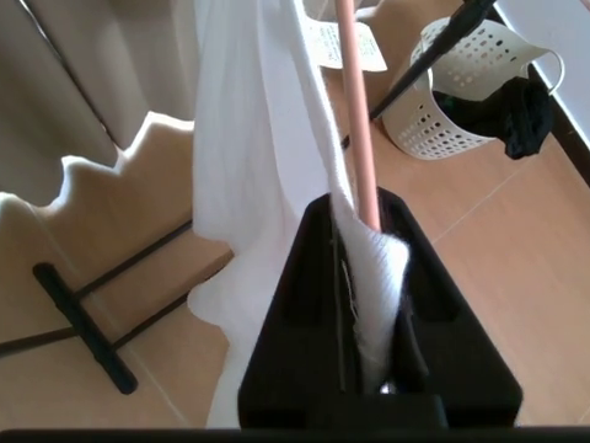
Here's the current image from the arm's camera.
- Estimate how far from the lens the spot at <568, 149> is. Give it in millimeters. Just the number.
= 1500
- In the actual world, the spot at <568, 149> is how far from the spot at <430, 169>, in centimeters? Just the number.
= 62.3
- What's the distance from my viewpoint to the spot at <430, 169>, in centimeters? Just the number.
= 138.5
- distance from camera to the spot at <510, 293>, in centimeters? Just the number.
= 135.5
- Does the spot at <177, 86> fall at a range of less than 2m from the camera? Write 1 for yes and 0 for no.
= 1
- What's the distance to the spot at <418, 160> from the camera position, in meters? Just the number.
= 1.381
